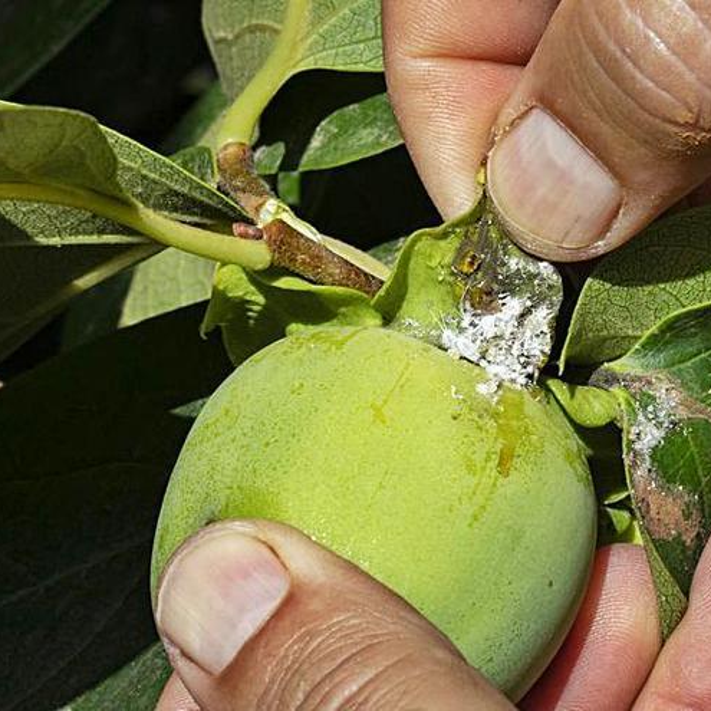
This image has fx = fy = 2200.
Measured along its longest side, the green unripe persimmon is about 50 mm.
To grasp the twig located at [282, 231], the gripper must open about 4 mm.
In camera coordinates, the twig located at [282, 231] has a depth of 291 mm.
